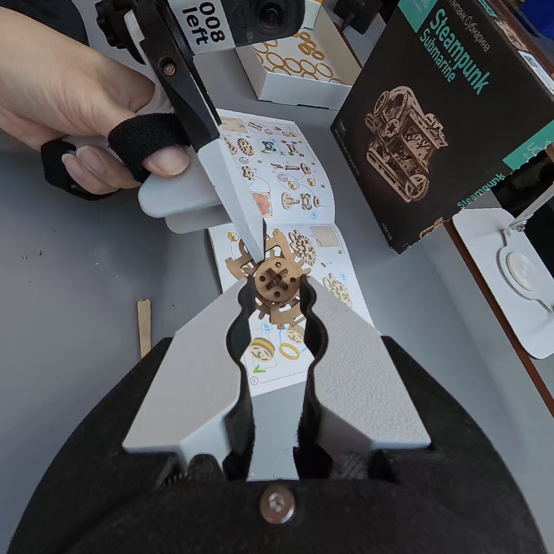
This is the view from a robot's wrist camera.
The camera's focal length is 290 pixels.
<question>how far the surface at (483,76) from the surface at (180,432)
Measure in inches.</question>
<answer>They're about 12.5 in apart.</answer>
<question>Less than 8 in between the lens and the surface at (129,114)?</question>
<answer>yes</answer>
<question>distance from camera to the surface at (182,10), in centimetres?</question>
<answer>About 19.1 cm.</answer>
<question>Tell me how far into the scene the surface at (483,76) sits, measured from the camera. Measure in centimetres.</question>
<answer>The depth is 23.9 cm.</answer>
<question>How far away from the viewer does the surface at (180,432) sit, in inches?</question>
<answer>Roughly 2.5 in.</answer>
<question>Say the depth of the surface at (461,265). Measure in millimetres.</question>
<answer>The surface at (461,265) sits about 378 mm away.</answer>
